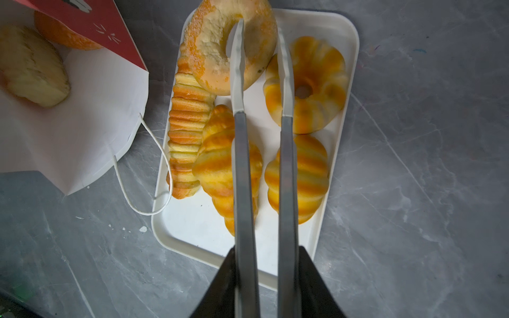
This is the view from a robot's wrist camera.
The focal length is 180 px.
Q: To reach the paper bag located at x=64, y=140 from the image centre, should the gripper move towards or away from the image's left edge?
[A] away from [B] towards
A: [B] towards
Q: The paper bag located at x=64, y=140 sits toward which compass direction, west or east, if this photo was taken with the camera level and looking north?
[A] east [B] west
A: [B] west
